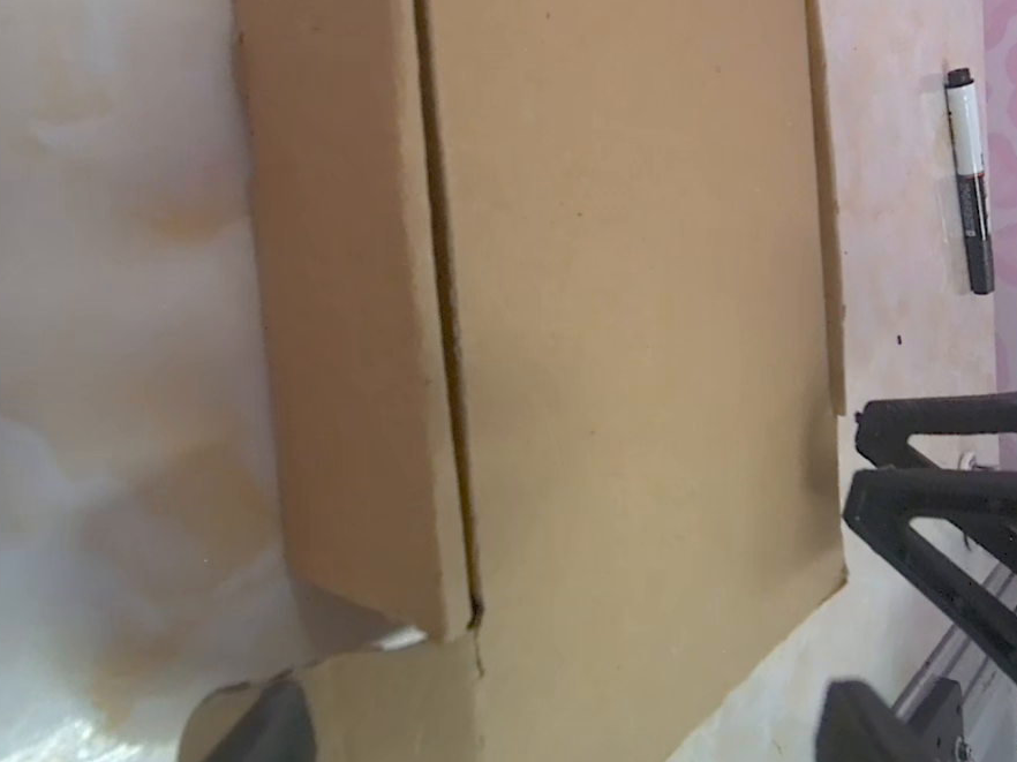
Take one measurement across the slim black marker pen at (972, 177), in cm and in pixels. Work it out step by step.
True span ~ 14.6 cm
Edges: (959, 70), (987, 294)
Span in the image = sqrt((987 - 959)**2 + (294 - 70)**2) = 226 px
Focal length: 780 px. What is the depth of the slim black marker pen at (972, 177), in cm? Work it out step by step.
Distance = focal length * true span / span in the image = 780 * 14.6 / 226 = 50.4 cm
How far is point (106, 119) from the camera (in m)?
0.130
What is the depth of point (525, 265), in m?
0.131
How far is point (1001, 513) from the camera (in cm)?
18.3
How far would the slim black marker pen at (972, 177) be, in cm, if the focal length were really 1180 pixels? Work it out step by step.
Distance = focal length * true span / span in the image = 1180 * 14.6 / 226 = 76.2 cm
